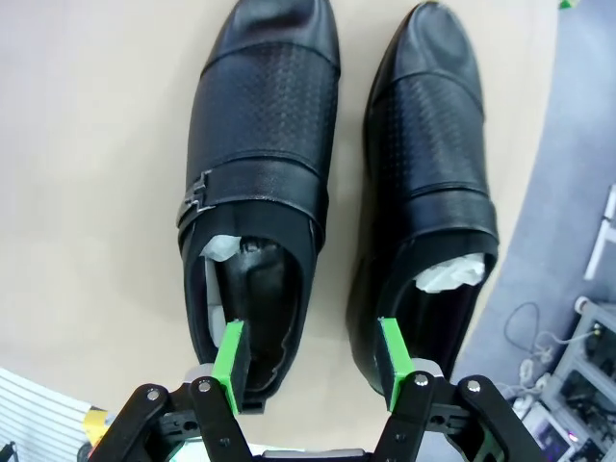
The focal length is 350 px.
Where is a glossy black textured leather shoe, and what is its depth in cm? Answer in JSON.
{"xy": [253, 211], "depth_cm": 14.9}
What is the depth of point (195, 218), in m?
0.16
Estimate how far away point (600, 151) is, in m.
1.22
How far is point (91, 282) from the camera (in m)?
0.25
